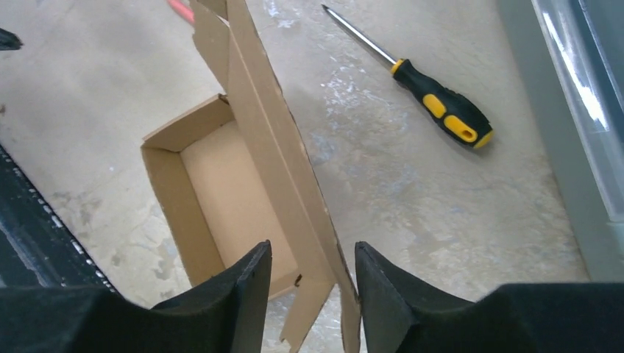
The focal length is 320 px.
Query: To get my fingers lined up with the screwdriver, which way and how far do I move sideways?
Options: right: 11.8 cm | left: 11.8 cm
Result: right: 11.8 cm
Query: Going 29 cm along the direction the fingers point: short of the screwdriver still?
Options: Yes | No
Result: No
